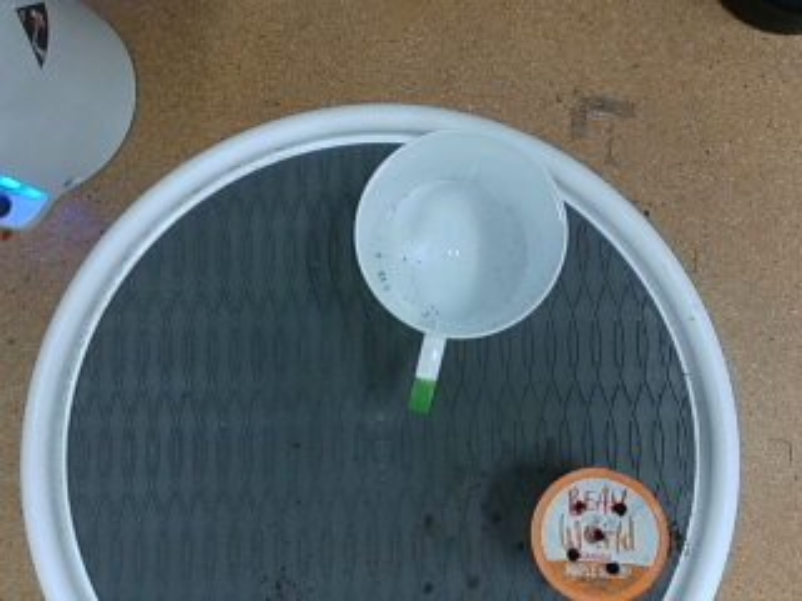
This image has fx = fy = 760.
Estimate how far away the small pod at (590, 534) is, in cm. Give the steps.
Physical size ≈ 5.0 cm
Endpoints: (532, 534), (667, 534)
Size in the image = 667 − 532 = 135 px
Distance = focal length × physical size / size in the image = 760 × 5.0 / 135 = 28.1 cm
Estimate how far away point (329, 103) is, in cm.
53.0
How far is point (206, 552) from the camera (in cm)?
33.1
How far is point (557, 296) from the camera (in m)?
0.340
